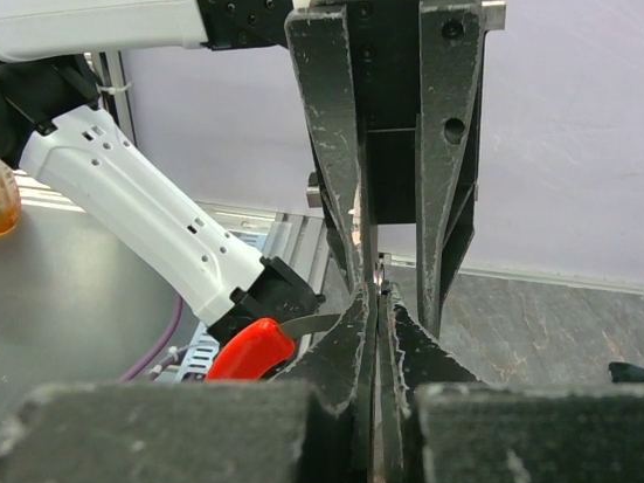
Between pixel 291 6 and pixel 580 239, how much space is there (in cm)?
63.0

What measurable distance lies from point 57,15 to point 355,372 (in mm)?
332

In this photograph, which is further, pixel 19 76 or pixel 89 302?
pixel 89 302

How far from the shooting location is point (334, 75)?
172 millimetres

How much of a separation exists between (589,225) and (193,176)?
23.14 inches

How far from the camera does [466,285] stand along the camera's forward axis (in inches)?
26.33

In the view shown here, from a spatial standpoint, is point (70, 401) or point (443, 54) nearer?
point (70, 401)

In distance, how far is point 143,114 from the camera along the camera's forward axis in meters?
0.711

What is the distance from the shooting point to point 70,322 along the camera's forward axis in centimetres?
59.2

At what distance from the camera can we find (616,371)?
1.794ft

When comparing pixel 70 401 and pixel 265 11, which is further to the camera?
pixel 265 11

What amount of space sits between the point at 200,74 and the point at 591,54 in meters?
0.486

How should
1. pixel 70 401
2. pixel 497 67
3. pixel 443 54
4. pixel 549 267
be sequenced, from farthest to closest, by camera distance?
pixel 549 267, pixel 497 67, pixel 443 54, pixel 70 401

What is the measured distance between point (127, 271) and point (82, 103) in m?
0.291

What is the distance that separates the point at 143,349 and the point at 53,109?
10.76 inches

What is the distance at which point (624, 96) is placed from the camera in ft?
1.932

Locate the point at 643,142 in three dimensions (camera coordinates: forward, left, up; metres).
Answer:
(0.619, -0.427, 0.132)

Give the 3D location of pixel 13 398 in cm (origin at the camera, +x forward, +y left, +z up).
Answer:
(51.4, 28.7, -14.7)

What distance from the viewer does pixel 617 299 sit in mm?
657

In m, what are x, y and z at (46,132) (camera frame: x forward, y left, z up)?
(0.387, 0.195, 0.078)

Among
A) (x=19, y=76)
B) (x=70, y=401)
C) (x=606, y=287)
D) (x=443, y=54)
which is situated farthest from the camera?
(x=606, y=287)

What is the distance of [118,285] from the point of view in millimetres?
640

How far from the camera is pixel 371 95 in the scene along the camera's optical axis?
19.0 centimetres
